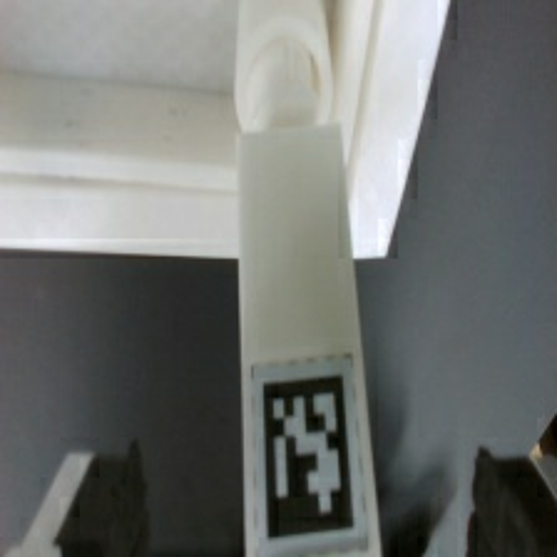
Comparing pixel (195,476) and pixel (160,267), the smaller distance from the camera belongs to pixel (160,267).
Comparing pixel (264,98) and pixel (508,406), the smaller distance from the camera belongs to pixel (264,98).
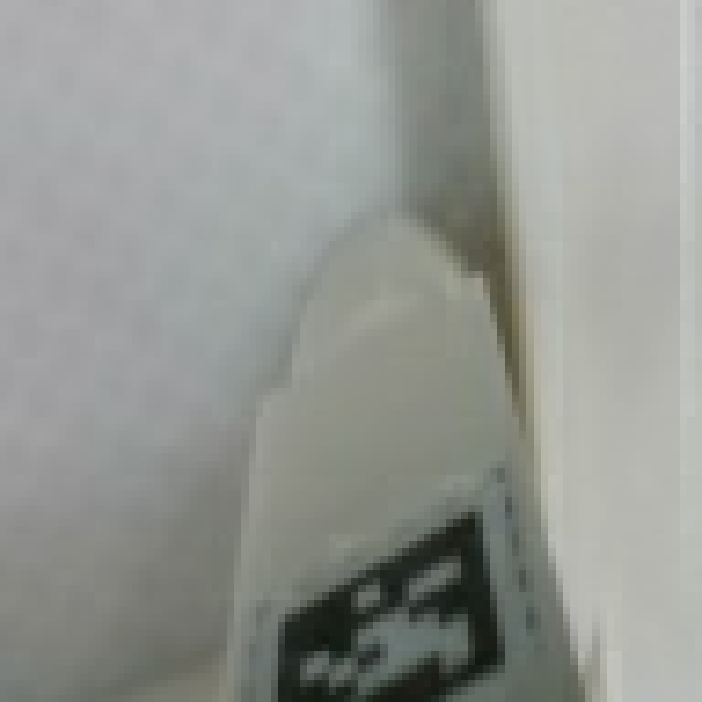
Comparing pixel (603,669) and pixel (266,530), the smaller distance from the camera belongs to pixel (266,530).
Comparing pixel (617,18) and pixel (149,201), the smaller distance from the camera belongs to pixel (617,18).
